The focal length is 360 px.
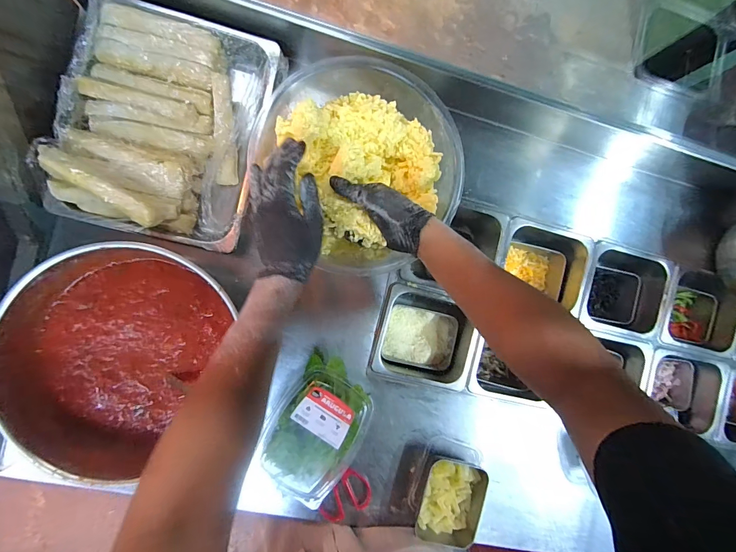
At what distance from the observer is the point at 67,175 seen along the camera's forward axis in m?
0.456

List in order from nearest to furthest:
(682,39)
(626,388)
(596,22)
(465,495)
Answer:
1. (626,388)
2. (465,495)
3. (682,39)
4. (596,22)

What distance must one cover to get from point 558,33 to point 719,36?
1.628ft

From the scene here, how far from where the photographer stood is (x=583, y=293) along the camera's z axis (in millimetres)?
659

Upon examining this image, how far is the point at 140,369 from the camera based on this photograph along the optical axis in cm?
52.3

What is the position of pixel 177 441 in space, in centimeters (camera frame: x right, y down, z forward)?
(-16.4, 14.2, 30.7)

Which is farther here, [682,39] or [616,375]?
[682,39]

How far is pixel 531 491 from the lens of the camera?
706 millimetres

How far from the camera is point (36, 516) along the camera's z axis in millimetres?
1325

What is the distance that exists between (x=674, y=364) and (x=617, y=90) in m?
1.174

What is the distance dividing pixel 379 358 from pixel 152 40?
1.905 ft

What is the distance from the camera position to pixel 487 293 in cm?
43.4

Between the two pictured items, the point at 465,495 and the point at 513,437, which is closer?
the point at 465,495

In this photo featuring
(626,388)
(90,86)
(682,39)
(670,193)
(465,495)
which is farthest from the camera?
(682,39)

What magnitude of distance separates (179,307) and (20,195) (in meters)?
0.243

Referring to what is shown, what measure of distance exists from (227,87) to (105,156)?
0.194 m

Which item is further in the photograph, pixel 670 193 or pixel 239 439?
pixel 670 193

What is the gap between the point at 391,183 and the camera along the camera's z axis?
57.8 cm

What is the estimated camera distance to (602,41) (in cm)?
135.7

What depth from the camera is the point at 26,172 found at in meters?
0.463

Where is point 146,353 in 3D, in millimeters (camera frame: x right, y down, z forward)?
(-323, 113, 521)

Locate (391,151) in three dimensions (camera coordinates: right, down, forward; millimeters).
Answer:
(38, -195, 560)

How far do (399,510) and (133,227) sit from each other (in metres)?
0.616
